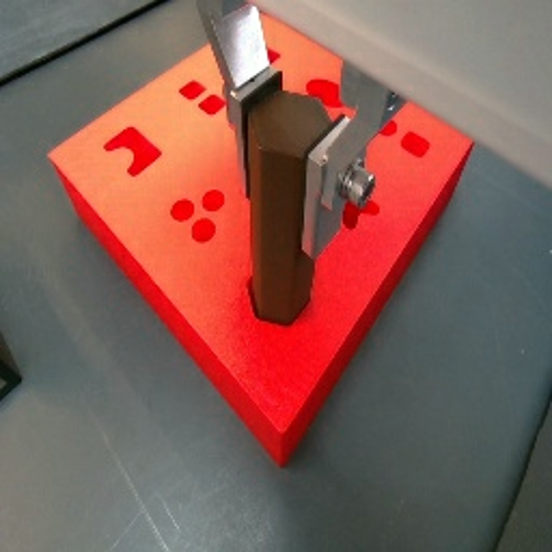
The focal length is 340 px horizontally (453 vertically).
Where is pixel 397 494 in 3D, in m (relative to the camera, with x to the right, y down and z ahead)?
(0.070, 0.090, 0.183)

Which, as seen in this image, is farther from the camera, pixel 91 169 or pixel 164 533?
pixel 91 169

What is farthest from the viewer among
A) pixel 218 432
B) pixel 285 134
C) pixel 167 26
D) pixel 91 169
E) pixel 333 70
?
pixel 167 26

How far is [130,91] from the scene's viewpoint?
364 millimetres

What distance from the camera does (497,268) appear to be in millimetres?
254

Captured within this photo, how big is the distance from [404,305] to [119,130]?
0.232 meters

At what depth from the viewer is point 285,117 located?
0.415ft

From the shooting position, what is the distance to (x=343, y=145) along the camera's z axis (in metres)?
0.107

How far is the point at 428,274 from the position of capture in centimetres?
25.1

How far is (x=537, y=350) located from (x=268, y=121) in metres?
0.220

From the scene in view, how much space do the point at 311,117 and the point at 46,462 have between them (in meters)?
0.203

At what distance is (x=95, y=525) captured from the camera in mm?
178

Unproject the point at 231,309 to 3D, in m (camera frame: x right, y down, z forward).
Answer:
(-0.020, 0.013, 0.180)

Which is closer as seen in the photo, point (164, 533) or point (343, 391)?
point (164, 533)

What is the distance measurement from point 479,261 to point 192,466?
23.3 cm

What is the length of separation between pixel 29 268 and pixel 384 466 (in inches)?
10.73

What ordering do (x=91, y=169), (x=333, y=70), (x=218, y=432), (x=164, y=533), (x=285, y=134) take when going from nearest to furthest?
(x=285, y=134) < (x=164, y=533) < (x=218, y=432) < (x=91, y=169) < (x=333, y=70)

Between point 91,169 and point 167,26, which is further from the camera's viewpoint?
point 167,26

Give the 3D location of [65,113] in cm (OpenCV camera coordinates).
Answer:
(-21.3, -12.7, 34.7)

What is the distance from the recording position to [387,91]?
0.090 metres

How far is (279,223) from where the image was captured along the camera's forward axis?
0.137m

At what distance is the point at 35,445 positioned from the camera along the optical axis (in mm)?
197

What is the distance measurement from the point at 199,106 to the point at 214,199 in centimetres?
7.8
